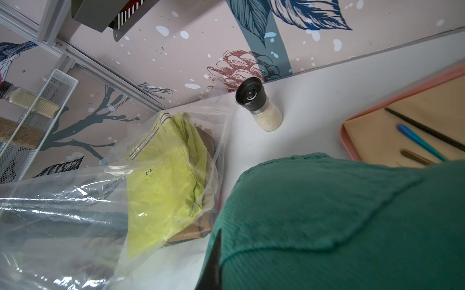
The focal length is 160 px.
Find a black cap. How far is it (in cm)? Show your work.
Position in the image: (251, 96)
Edge pixels: (245, 80), (255, 110)
Apparent size = √((255 − 245)² + (110 − 80)²) = 32 px
Physical size ≈ 6.6 cm
Distance = focal length × physical size / apparent size = 160 × 6.6 / 32 = 33.0 cm
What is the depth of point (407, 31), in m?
0.333
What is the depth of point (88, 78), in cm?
60.4
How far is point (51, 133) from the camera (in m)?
0.528
